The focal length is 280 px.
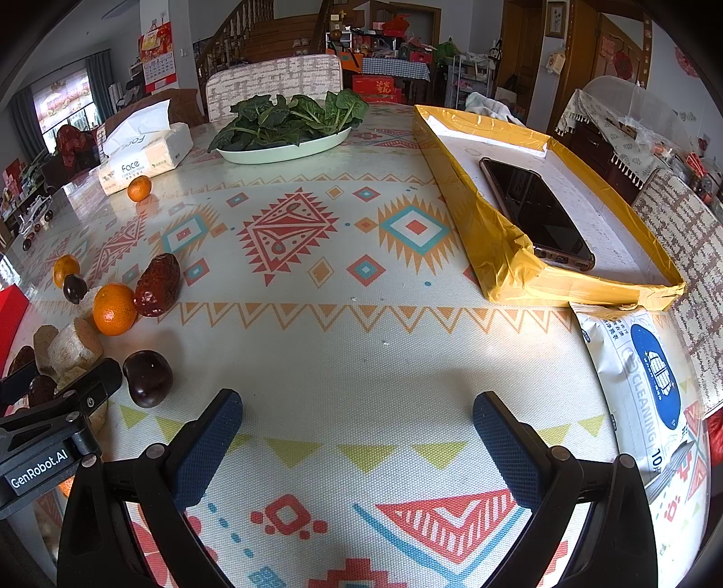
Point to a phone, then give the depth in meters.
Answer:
(533, 213), 0.188 meters

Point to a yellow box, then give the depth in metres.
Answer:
[497, 253], 0.128 metres

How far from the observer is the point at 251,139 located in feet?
0.84

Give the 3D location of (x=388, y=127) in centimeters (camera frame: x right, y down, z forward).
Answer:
(4.6, -26.9, 33.8)

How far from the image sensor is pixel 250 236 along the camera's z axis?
0.599ft

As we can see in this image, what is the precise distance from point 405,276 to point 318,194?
4.37 inches

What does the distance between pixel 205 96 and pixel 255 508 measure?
987 millimetres

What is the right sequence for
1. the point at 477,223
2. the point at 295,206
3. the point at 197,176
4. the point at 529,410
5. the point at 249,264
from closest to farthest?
the point at 529,410 < the point at 477,223 < the point at 249,264 < the point at 295,206 < the point at 197,176

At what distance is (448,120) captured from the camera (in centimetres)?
29.8

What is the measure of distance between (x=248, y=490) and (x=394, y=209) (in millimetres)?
201

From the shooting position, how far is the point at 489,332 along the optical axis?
136 mm

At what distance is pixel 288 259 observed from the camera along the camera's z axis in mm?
167

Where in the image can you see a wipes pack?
[642,385]

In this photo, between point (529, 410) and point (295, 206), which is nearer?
point (529, 410)

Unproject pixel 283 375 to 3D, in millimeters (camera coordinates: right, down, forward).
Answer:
(-34, 29, 123)

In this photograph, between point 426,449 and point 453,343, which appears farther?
point 453,343

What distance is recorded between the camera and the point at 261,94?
0.58 metres

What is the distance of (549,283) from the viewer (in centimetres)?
11.9

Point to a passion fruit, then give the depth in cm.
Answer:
(148, 378), 9.7 cm

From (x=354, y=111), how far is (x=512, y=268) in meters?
0.24

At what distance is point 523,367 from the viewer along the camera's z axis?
0.12 meters
